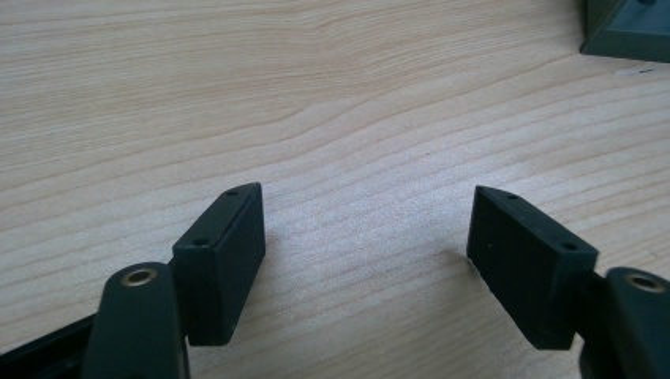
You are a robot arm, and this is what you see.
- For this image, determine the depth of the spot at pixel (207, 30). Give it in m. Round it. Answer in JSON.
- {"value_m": 0.16}
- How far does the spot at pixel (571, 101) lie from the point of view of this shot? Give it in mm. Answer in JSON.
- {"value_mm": 145}
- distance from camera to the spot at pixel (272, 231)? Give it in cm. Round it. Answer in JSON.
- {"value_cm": 11}
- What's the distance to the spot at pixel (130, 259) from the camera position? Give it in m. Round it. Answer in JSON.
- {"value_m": 0.11}
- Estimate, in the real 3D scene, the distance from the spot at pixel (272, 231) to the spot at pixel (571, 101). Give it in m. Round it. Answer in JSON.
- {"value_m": 0.14}
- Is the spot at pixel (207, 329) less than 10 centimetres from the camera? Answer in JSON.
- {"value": true}
